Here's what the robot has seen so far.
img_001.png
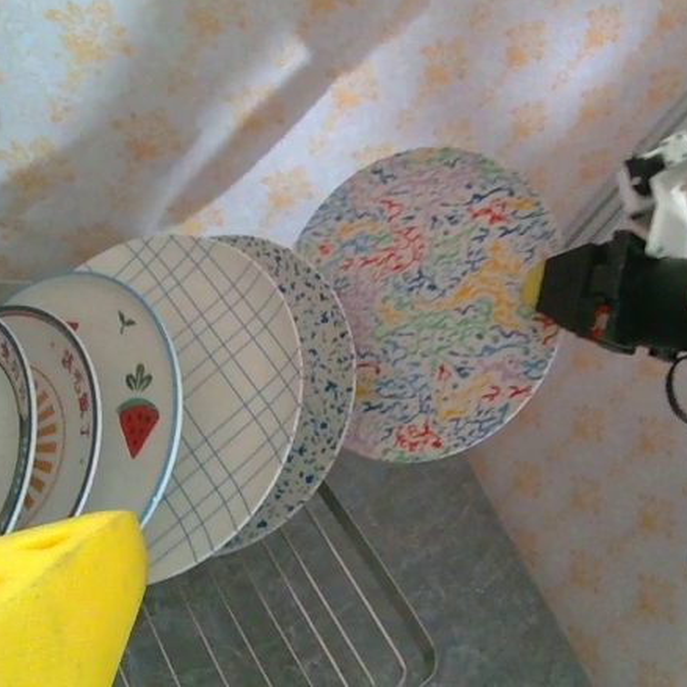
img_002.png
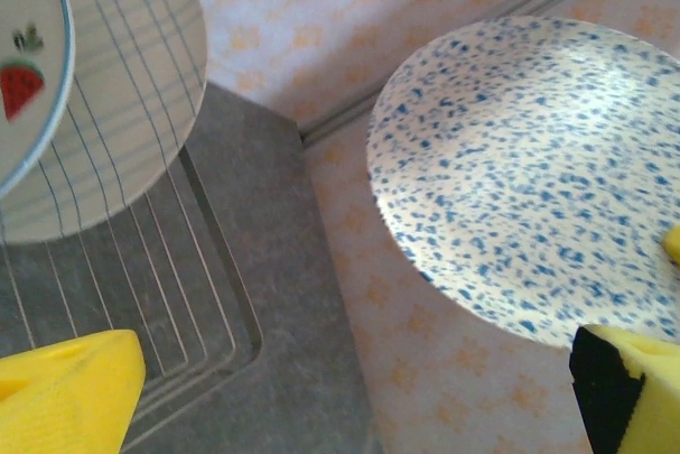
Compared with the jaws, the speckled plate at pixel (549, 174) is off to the right.
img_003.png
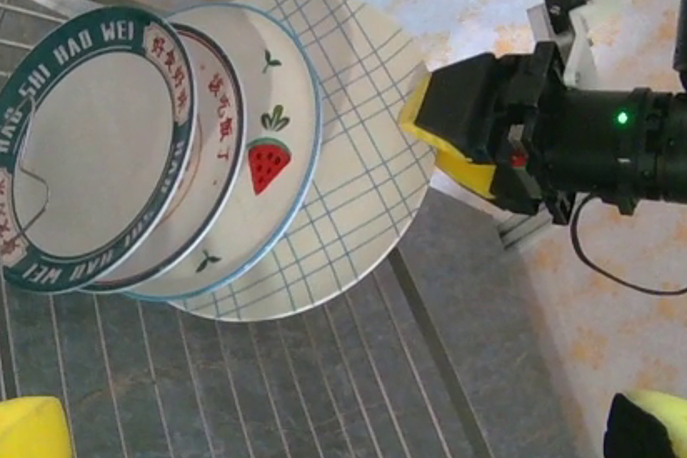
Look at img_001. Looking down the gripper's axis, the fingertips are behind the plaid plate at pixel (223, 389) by 29.3 centimeters.
